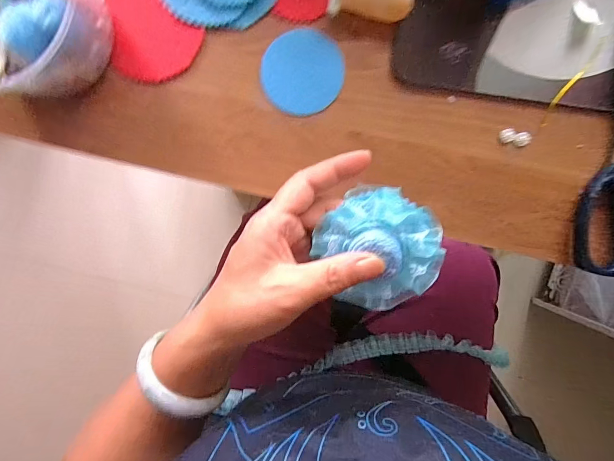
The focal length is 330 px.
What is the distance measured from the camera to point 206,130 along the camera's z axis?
0.242 m

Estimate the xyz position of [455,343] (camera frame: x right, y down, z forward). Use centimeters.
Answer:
(19.4, 14.8, 43.4)

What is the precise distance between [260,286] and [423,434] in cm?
15.3

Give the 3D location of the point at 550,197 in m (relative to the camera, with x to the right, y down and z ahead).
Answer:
(0.180, -0.024, 0.244)

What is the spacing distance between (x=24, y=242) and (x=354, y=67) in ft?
4.259

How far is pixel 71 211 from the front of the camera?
1129mm

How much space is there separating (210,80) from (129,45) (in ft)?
0.199

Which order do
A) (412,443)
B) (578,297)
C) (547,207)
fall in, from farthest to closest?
(578,297) → (547,207) → (412,443)

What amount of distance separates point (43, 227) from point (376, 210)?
4.205 ft

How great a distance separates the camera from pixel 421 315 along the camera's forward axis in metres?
0.472

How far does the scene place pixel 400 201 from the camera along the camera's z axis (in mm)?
200

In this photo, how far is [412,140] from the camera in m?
0.242

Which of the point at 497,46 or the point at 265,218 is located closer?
the point at 265,218

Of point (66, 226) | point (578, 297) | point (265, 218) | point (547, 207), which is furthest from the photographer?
point (66, 226)

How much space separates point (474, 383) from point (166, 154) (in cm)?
53.3

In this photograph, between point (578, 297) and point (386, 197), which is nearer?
point (386, 197)

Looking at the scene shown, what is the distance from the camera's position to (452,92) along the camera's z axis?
0.238 m

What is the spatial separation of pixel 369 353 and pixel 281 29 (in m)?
0.389

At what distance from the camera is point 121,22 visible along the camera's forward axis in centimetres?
23.2

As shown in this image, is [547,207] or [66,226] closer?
[547,207]

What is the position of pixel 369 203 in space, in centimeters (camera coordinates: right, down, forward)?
(3.9, -1.7, 20.6)

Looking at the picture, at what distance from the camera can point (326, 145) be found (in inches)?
9.75

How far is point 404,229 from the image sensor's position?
0.202 meters
